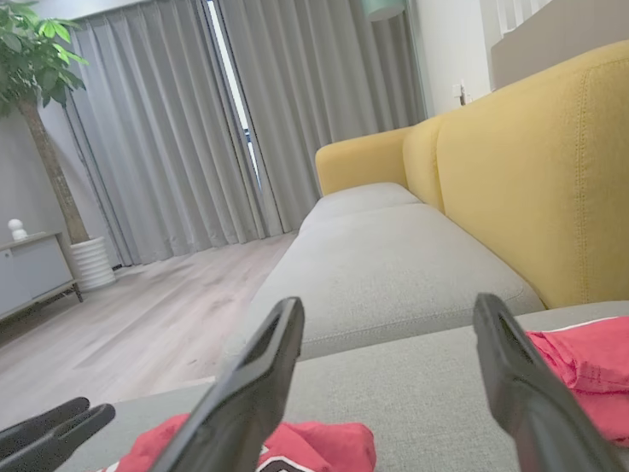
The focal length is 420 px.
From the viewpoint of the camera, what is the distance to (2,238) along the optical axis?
2980 mm

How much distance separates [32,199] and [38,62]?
3.010 ft

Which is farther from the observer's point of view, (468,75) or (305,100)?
(305,100)

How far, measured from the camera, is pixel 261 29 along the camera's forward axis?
11.782 feet

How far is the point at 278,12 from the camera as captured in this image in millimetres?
3556

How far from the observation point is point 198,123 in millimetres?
3785

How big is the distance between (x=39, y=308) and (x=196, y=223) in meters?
1.32

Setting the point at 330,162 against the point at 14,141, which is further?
the point at 14,141

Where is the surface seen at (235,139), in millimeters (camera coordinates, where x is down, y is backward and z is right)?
(-799, -3772, -646)

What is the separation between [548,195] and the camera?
0.61 metres

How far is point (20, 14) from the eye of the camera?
308.6 cm

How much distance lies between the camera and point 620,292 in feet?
1.80

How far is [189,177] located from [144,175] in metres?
0.38

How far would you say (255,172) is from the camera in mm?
3810

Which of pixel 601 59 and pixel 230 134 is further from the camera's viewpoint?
pixel 230 134

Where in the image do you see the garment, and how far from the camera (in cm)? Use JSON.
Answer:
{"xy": [315, 463], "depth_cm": 22.6}

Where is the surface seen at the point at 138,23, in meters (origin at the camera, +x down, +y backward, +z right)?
(-1.667, -3.702, -1.363)

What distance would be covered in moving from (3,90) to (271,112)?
5.781 ft
